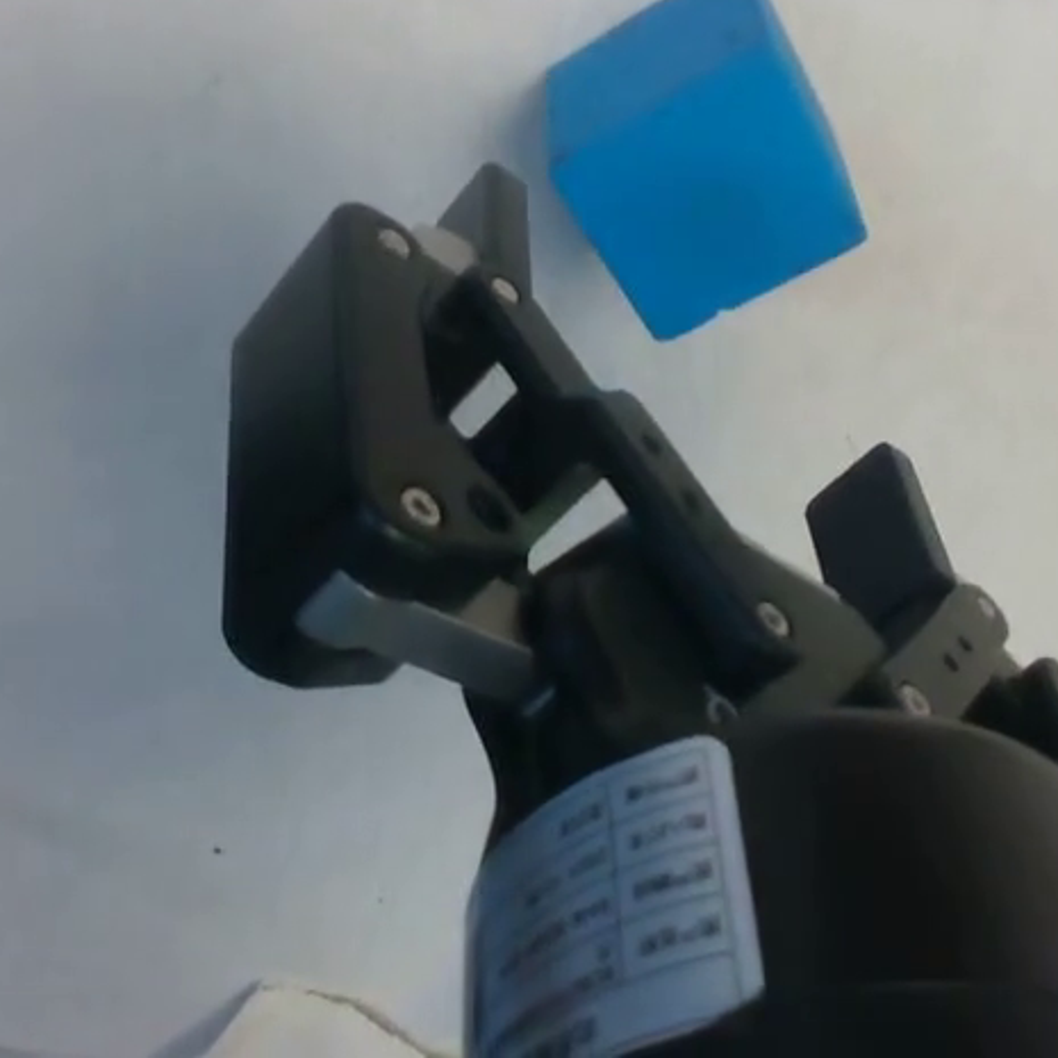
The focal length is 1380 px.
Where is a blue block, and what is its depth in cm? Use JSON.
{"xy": [699, 171], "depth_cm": 27.7}
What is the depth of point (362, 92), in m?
0.323
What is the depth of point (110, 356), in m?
0.373
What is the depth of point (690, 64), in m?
0.273
